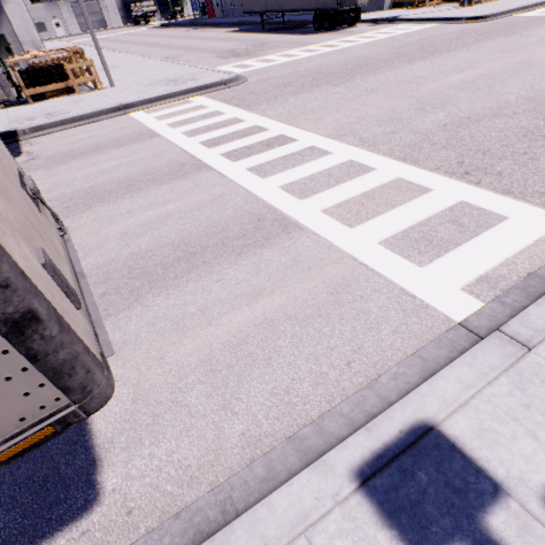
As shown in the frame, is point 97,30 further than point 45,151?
Yes

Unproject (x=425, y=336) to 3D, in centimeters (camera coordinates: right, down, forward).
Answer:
(165, 69, 379)

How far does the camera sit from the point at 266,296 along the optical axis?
475cm

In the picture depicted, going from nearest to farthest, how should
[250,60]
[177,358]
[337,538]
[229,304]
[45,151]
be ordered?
[337,538] < [177,358] < [229,304] < [45,151] < [250,60]

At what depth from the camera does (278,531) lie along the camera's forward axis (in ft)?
7.51

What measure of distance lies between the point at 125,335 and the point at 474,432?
387 cm

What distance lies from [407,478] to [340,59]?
19560 millimetres

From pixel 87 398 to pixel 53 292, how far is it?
1.85ft

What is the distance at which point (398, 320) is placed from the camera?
405 centimetres

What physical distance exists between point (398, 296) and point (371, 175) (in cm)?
363

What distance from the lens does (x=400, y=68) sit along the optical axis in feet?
48.4

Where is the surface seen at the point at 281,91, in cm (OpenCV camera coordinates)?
(38, -663, 1429)

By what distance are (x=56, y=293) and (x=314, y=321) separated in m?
2.81

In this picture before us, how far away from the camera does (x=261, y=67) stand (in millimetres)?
19229

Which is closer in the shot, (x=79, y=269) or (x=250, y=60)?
(x=79, y=269)

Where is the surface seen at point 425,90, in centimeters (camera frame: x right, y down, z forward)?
(482, -561, 1171)

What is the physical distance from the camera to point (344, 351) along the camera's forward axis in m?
3.81

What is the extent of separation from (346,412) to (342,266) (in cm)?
232

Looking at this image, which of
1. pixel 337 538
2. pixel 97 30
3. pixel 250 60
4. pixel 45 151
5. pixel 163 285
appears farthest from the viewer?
pixel 97 30

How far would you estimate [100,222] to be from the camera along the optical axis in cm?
728

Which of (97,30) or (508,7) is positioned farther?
(97,30)

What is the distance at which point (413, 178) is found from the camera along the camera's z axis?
270 inches

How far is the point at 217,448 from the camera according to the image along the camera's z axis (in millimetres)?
3144
